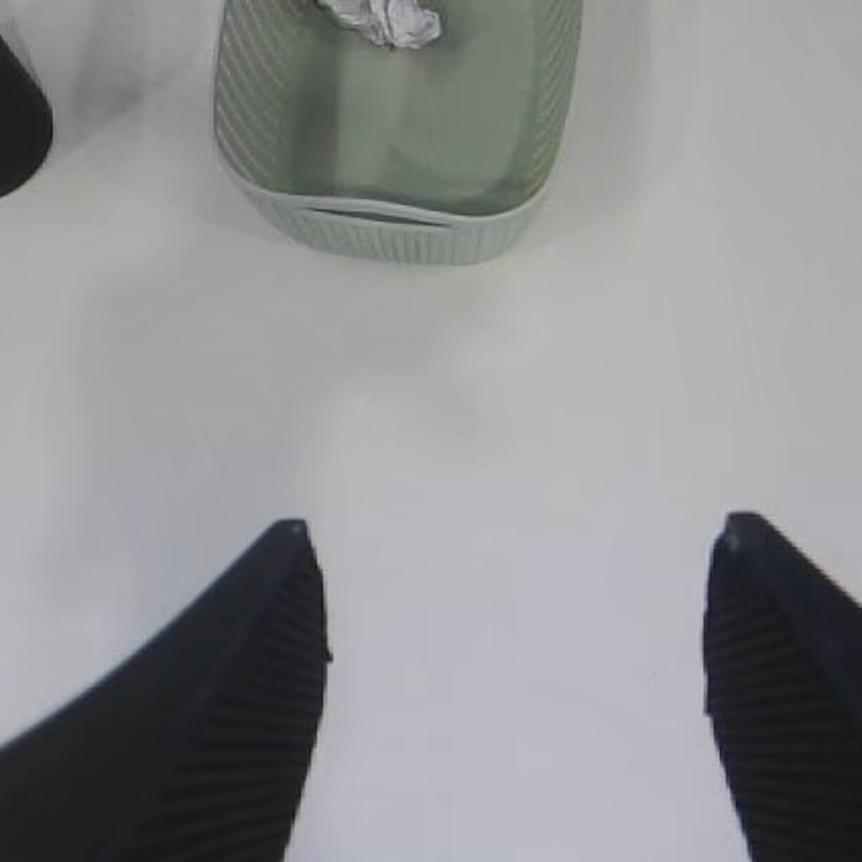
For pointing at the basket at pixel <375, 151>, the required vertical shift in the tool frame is down.
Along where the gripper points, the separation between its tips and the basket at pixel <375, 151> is 414 mm.
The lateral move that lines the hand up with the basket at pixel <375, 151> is 63 mm left.
